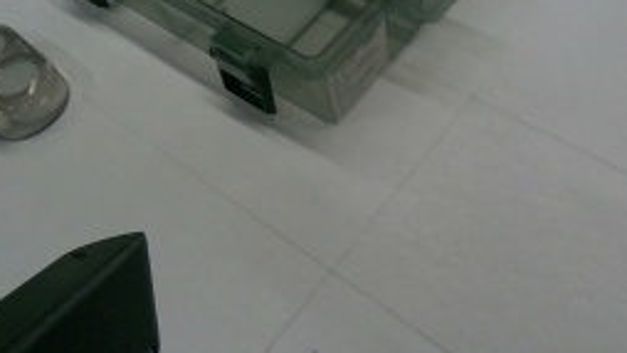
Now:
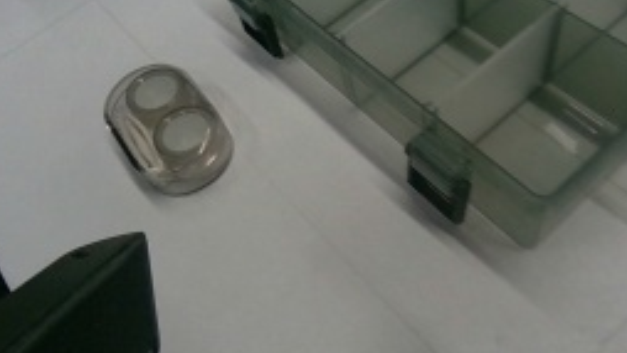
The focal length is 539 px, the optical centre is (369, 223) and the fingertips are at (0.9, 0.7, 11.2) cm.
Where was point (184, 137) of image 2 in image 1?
[14, 82]
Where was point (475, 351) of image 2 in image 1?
[295, 213]
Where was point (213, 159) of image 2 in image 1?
[46, 98]
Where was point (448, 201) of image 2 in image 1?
[256, 94]
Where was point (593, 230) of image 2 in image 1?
[388, 102]
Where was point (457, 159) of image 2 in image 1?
[247, 46]
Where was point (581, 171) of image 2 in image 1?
[339, 34]
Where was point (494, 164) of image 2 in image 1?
[278, 43]
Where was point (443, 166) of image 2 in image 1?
[237, 56]
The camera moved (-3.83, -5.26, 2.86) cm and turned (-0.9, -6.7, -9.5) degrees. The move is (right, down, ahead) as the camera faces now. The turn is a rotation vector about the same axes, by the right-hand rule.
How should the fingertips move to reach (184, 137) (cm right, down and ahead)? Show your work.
Match in image 1: (14, 82)
Lens distortion: small
With the camera's turn undone = (14, 82) rotated by (0.9, 6.7, 9.5) degrees = (123, 34)
Parallax in y = 34 - 137 = -103 px
Pixels from centre = 34 - 223 = -189 px
Depth = (focal length * move down - pixels from centre * move ahead) / parallax = (539 * (-5.26) - (-189) * 2.86) / (-103) = (-2835.14 - (-540.54)) / (-103) = -2294.6 / (-103) = 22.3 cm
Right of the camera = (x - centre x) * depth / focal length = (184 - 369) * 22.3 / 539 = -7.7 cm
Down from the camera = (y - centre y) * depth / focal length = (137 - 223) * 22.3 / 539 = -3.6 cm
Offset = (right, down, depth) - fingertips = (-7.7, -3.6, 22.3) - (0.9, 0.7, 11.2) = (-8.6, -4.3, 11.1) cm
If I closed now, would that point be between the fingertips? no
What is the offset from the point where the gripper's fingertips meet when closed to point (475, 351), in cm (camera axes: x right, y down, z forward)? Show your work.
Match in image 1: (295, 213)
Lens distortion: small
With the camera's turn undone = (295, 213) rotated by (0.9, 6.7, 9.5) degrees = (362, 198)
Parallax in y = 198 - 351 = -153 px
Pixels from centre = 198 - 223 = -25 px
Depth = (focal length * move down - pixels from centre * move ahead) / parallax = (539 * (-5.26) - (-25) * 2.86) / (-153) = (-2835.14 - (-71.5)) / (-153) = -2763.64 / (-153) = 18.1 cm
Right of the camera = (x - centre x) * depth / focal length = (475 - 369) * 18.1 / 539 = 3.6 cm
Down from the camera = (y - centre y) * depth / focal length = (351 - 223) * 18.1 / 539 = 4.3 cm
Offset = (right, down, depth) - fingertips = (3.6, 4.3, 18.1) - (0.9, 0.7, 11.2) = (2.7, 3.6, 6.9) cm
If I closed now, would that point be between the fingertips? no
